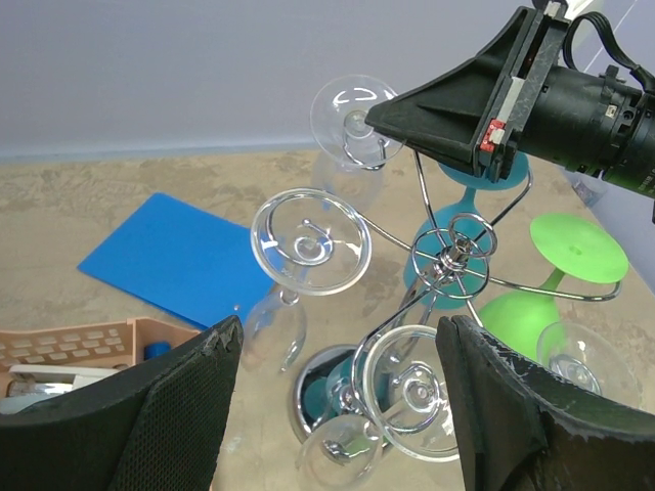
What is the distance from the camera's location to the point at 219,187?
2.341ft

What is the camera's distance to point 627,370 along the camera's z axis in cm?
25.4

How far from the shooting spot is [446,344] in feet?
0.460

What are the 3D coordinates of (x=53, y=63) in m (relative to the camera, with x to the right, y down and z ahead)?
(-0.345, -0.230, 0.596)

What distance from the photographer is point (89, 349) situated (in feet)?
1.642

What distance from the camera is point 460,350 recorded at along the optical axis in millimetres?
128

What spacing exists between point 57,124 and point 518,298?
65.9cm

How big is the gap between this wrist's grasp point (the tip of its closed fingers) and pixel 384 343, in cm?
8.4

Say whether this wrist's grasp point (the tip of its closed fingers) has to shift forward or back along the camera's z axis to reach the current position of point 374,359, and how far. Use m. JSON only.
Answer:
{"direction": "forward", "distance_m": 0.071}

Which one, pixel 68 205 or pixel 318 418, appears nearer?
pixel 318 418

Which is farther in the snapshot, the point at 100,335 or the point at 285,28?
the point at 285,28

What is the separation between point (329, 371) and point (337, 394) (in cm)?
3.6

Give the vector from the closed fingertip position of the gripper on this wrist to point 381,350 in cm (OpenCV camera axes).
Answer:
(2.0, 2.7, 7.6)

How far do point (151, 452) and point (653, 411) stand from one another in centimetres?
78.4

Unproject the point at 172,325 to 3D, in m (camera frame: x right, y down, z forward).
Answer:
(-0.170, 0.089, 0.507)

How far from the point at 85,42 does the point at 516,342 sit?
24.19 inches

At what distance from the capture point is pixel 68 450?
6.7 centimetres

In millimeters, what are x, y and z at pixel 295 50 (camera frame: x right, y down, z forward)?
(-47, -294, 674)

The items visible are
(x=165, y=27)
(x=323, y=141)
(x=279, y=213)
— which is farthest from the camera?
(x=165, y=27)

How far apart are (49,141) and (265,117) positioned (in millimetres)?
317

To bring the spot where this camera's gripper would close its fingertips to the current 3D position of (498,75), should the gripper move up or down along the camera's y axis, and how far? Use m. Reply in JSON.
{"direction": "up", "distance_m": 0.130}

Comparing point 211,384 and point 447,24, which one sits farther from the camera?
point 447,24

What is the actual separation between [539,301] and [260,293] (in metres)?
0.364

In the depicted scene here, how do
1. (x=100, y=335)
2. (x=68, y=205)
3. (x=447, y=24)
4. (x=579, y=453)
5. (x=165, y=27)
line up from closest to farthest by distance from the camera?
(x=579, y=453) < (x=100, y=335) < (x=165, y=27) < (x=68, y=205) < (x=447, y=24)

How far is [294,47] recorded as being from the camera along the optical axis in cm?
66.9

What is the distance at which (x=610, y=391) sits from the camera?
9.64 inches

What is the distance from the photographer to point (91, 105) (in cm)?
65.7
